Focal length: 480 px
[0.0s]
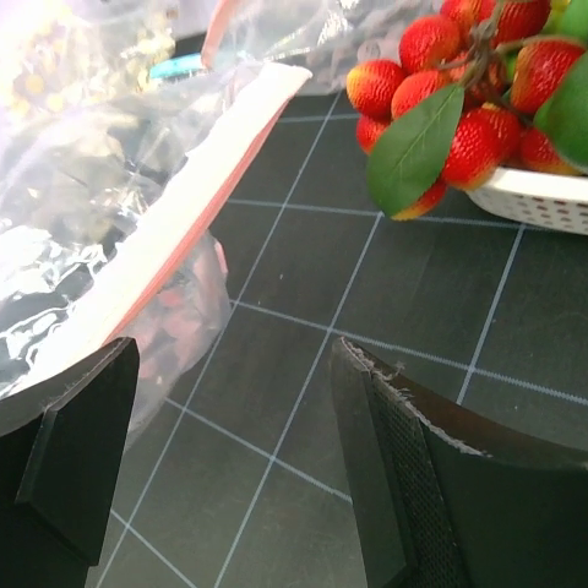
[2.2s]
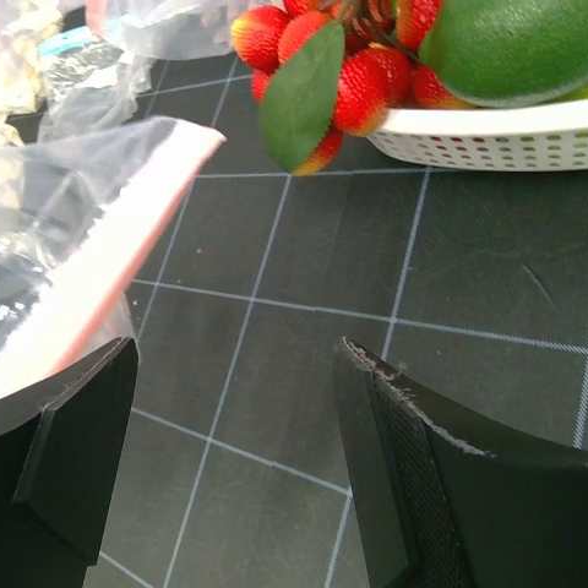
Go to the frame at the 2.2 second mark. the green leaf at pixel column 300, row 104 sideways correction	0.032 m to the right
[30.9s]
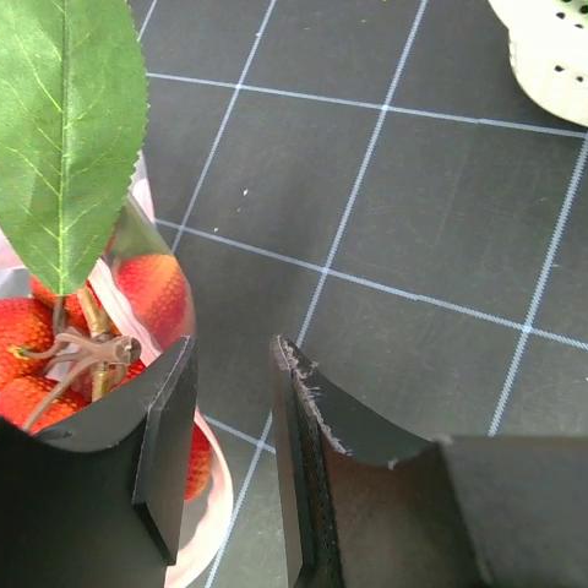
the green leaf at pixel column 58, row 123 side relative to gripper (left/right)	left
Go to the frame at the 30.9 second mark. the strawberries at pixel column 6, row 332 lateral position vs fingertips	0.081 m to the left
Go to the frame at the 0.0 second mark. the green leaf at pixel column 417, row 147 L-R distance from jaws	0.096 m to the right
